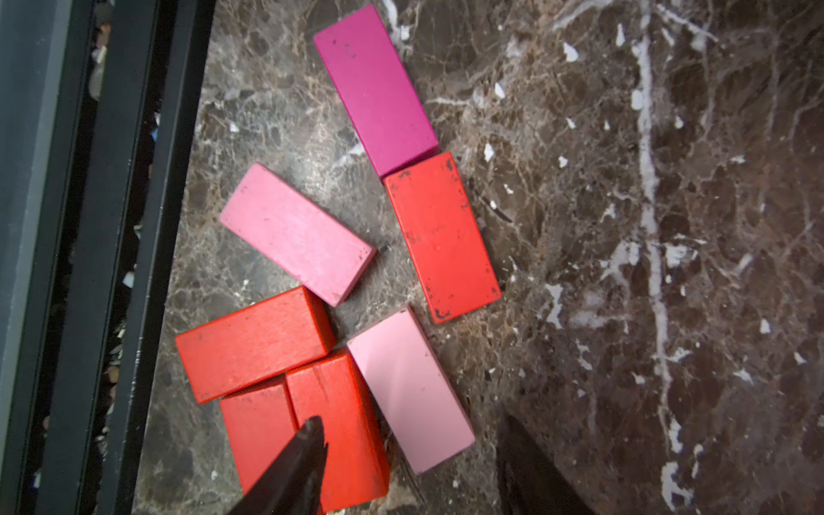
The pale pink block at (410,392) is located 3 centimetres from the end effector's fingertips.
